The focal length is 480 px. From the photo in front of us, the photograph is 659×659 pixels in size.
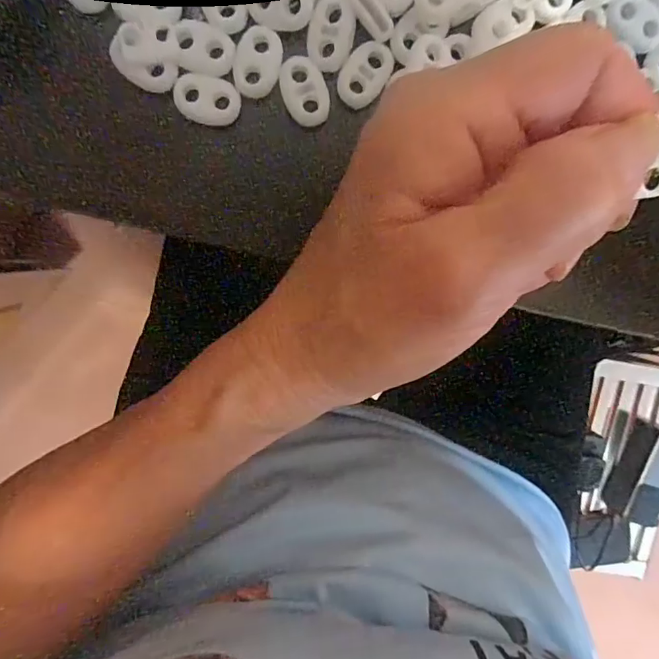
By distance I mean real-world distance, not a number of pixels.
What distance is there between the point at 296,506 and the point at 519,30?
0.231 m

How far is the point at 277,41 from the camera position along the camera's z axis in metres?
0.162

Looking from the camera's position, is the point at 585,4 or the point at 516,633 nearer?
the point at 585,4

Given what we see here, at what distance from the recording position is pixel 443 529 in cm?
26.1

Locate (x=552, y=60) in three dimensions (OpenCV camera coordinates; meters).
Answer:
(0.049, -0.059, 0.105)

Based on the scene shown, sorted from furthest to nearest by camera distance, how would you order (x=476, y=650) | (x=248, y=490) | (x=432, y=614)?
(x=248, y=490)
(x=432, y=614)
(x=476, y=650)

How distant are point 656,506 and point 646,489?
0.073ft

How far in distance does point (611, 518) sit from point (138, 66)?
30.65 inches

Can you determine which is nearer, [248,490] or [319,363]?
[319,363]

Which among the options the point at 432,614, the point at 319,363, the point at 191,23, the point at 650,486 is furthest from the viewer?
the point at 650,486

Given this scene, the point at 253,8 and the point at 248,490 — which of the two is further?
the point at 248,490

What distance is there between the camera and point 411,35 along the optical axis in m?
0.163

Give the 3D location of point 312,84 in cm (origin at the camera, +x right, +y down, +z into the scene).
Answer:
(-0.6, -8.3, 16.5)

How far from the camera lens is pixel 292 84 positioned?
6.45 inches

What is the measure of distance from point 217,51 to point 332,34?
39 mm

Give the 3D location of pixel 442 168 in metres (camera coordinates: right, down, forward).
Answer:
(0.025, -0.035, 0.105)

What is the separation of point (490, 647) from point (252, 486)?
131mm

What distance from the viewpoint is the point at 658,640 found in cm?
68.6

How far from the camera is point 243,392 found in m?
0.139

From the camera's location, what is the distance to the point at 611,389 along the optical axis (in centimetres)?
67.1

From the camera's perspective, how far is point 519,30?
168mm

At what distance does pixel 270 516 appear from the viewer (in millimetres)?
250

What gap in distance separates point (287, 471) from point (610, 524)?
2.029 feet
